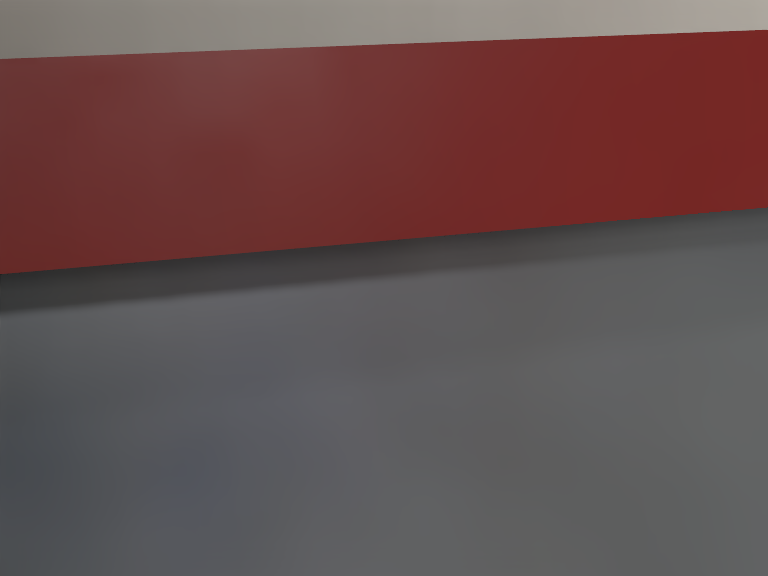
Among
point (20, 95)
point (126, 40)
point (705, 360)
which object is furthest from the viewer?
point (126, 40)

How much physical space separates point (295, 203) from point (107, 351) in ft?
0.289

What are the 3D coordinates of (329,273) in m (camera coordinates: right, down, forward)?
(-0.020, -0.005, 0.205)

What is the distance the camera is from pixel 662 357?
8.97 inches

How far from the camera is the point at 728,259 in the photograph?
22.9 cm

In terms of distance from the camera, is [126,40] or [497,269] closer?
[497,269]

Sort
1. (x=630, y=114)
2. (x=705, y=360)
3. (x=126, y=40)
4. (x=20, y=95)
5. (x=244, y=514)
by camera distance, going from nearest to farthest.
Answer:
(x=20, y=95)
(x=630, y=114)
(x=244, y=514)
(x=705, y=360)
(x=126, y=40)

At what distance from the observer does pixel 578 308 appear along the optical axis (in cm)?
22.1

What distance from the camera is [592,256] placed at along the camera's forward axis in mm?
220

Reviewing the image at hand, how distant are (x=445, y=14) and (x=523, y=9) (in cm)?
4.3

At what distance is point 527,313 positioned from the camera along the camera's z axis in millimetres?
218

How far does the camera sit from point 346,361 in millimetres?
209

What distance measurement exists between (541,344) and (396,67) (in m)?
0.117

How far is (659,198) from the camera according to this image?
190 mm

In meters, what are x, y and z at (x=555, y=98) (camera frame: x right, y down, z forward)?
(0.056, -0.061, 0.182)

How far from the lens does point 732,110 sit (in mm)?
191

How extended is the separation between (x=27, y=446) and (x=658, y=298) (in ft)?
0.794

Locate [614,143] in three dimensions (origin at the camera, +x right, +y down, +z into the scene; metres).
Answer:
(0.076, -0.048, 0.186)

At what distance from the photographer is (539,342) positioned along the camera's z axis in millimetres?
220

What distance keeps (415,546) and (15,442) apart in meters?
0.150

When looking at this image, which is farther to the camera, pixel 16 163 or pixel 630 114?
pixel 630 114

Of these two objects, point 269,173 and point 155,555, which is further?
point 155,555

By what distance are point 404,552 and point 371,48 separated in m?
0.183
